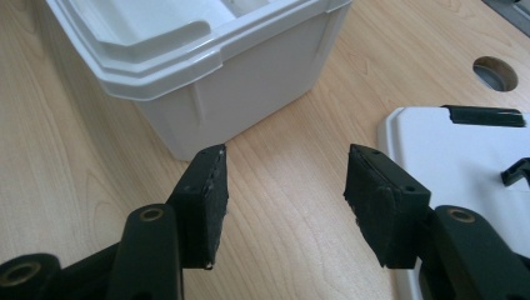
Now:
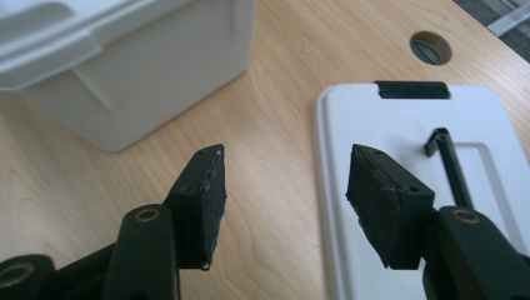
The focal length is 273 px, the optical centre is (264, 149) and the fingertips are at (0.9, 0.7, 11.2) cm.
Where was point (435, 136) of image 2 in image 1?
[522, 166]
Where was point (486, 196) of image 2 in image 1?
out of view
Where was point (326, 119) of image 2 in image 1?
[398, 141]
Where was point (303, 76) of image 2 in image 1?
[367, 97]
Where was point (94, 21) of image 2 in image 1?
[225, 39]
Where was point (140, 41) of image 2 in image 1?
[249, 59]
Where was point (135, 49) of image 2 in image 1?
[243, 65]
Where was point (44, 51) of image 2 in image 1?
[182, 66]
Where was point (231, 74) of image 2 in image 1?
[301, 92]
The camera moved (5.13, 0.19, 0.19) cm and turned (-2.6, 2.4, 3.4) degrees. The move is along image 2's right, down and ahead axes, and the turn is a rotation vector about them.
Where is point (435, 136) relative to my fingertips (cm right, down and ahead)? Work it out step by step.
In image 1: (522, 166)
Lens distortion: small
With the camera's turn undone = (522, 166) rotated by (2.6, -2.4, -3.4) degrees = (501, 139)
Parallax in x = 501 - 435 = 66 px
Pixels from centre = 501 - 264 = 237 px
Depth = (focal length · move right - pixels from centre · move ahead) / parallax = (273 · 5.13 - 237 · 0.19) / 66 = (1400.49 - 45.03) / 66 = 1355.46 / 66 = 20.5 cm
Right of the camera ≈ 13.0 cm
Down from the camera ≈ -1.0 cm
Offset = (right, down, depth) - fingertips = (13.0, -1.0, 20.5) - (0.9, 0.7, 11.2) = (12.1, -1.7, 9.3) cm
Would the fingertips close on that exact spot? no
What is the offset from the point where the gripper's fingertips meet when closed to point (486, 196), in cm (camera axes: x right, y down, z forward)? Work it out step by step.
In image 1: out of view, so can't triangulate
Depth ≈ 22.2 cm
Right of the camera ≈ 18.3 cm
Down from the camera ≈ 3.9 cm
Offset = (right, down, depth) - fingertips = (18.3, 3.9, 22.2) - (0.9, 0.7, 11.2) = (17.4, 3.2, 11.0) cm
Would the fingertips close on that exact spot? no
